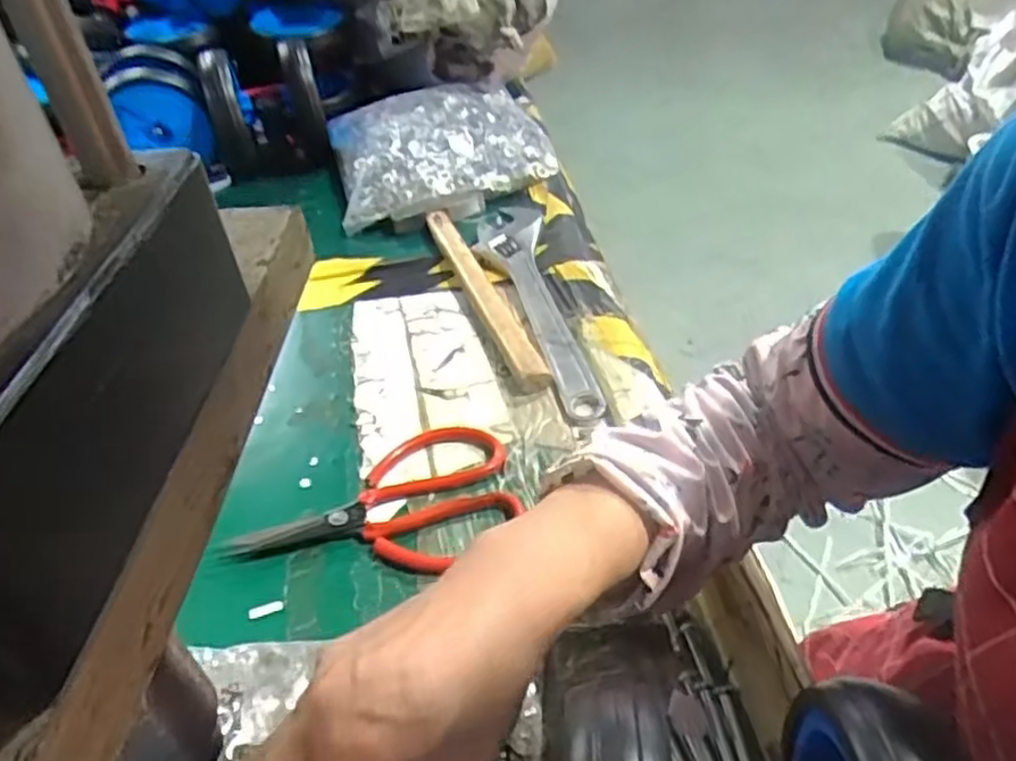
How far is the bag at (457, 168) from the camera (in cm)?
83.9
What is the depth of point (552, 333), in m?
0.64
